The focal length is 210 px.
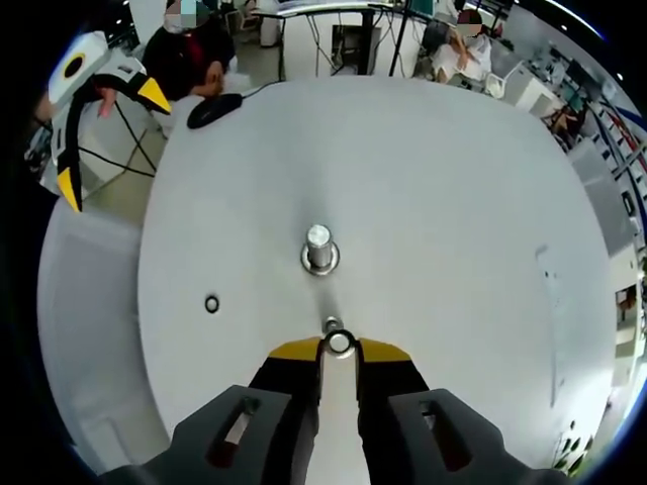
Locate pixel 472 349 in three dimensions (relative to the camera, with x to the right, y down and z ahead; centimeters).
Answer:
(15.6, 11.3, 18.0)

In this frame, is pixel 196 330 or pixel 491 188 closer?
pixel 196 330

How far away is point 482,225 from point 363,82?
35.0 cm

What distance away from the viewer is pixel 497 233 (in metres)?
0.228

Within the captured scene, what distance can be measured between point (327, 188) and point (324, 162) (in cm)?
4.2

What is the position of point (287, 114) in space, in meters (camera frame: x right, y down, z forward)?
(-0.070, -0.213, 0.293)

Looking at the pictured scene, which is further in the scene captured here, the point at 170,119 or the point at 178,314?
the point at 170,119

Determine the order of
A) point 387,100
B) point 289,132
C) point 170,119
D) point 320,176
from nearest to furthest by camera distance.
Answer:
point 320,176
point 289,132
point 387,100
point 170,119

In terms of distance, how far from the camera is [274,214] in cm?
23.0

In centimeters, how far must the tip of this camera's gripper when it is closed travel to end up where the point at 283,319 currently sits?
8.3

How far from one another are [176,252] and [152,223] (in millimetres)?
79

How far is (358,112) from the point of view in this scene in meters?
0.297

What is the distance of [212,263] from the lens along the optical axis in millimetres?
210

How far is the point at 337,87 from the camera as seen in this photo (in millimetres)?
326

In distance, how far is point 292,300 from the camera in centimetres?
19.9

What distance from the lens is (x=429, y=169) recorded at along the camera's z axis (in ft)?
0.850

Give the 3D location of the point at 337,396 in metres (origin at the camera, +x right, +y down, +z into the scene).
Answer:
(0.006, 0.141, 0.167)

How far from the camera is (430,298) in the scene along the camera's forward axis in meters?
0.201

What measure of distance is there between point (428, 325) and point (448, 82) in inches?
82.84

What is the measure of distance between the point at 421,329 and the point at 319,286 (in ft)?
0.363

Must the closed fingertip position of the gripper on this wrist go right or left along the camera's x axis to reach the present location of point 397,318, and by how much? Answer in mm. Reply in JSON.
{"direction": "right", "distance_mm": 61}

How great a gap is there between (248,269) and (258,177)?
0.384 ft

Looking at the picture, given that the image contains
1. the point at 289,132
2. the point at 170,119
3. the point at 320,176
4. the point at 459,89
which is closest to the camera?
the point at 320,176

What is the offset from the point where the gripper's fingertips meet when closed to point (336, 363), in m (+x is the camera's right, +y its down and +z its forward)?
(0.000, 0.046, 0.054)

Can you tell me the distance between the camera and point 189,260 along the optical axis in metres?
0.211

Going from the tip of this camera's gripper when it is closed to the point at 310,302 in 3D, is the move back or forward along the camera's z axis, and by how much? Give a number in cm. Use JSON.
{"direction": "forward", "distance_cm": 7.3}

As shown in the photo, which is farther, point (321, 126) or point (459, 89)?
point (459, 89)
